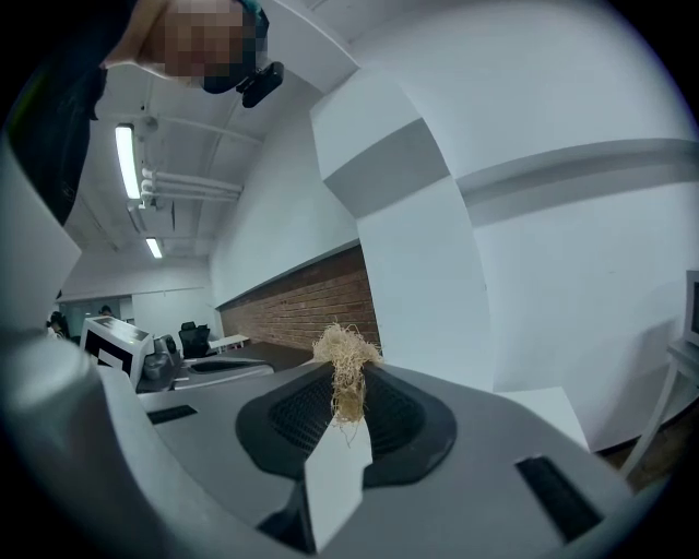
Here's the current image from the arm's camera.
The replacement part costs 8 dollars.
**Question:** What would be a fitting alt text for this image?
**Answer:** Fisheye view of a tangle of pale fibres on a grey surface in a bright indoor room.

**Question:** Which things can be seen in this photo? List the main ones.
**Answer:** Straw-like fibres, ceiling lights, brick wall, office chair, people

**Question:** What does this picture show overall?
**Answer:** A wide-angle view of a white-walled room shows a clump of straw-like fibres on a grey and black surface, with a person leaning in at the top left.

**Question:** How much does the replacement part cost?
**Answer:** The replacement part costs 8 dollars.

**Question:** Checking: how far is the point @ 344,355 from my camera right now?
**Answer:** 3.9 in

